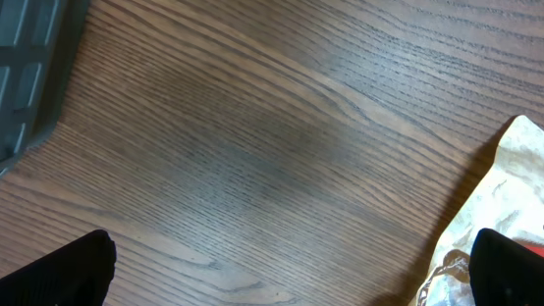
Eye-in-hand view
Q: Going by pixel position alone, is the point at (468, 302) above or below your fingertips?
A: below
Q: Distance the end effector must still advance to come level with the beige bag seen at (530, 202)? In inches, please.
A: 3.3
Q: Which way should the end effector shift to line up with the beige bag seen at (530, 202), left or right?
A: right
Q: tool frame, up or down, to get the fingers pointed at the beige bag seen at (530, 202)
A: down
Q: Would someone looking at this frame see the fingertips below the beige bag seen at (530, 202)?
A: yes
